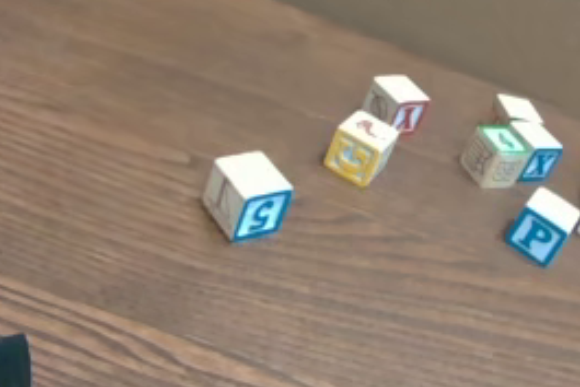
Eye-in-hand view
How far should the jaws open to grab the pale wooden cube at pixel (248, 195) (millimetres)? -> 39 mm.
